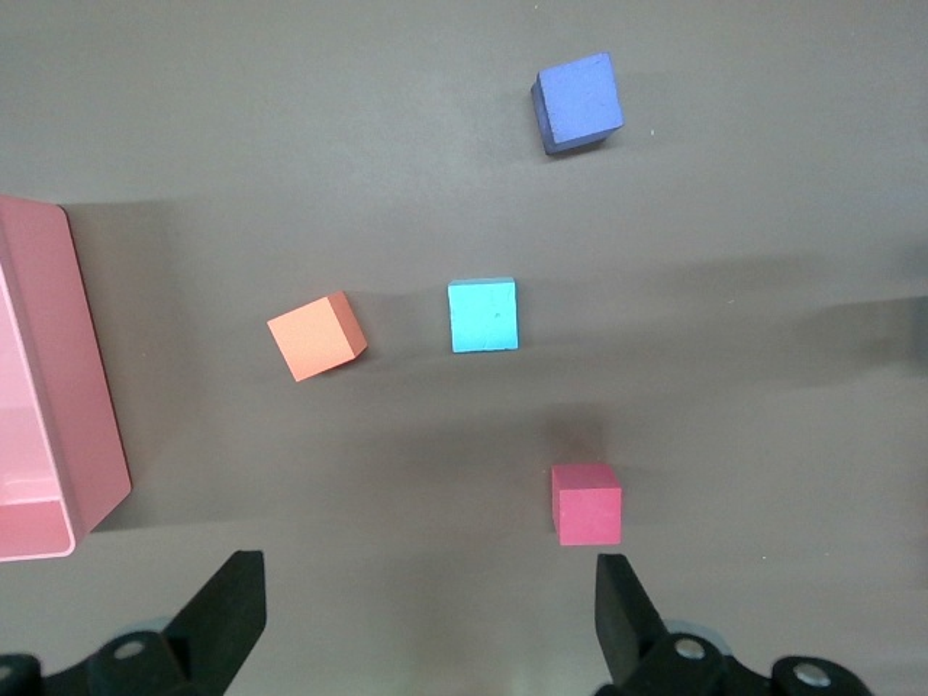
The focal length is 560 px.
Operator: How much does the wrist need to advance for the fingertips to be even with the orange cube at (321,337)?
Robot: 13.4 in
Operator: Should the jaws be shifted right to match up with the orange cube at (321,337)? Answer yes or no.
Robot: no
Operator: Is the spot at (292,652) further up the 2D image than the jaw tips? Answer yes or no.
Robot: no
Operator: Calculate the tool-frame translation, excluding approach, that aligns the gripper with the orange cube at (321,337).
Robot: left: 4.8 in and up: 1.9 in
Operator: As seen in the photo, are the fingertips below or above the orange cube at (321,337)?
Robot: below
